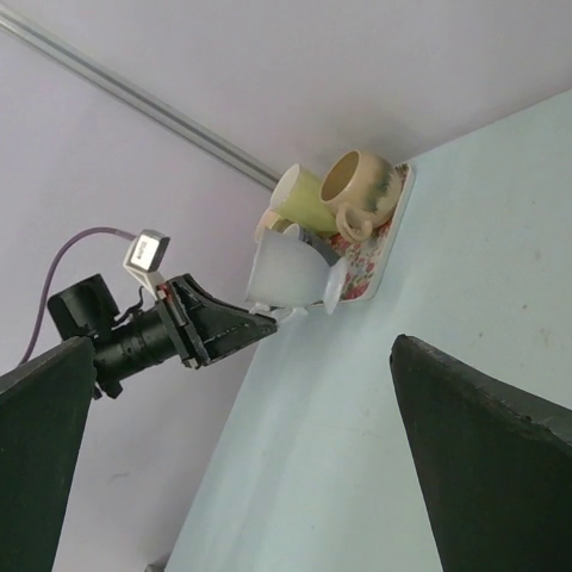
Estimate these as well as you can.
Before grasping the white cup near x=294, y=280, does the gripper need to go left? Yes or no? no
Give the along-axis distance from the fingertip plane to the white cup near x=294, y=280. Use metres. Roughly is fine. 0.30 meters
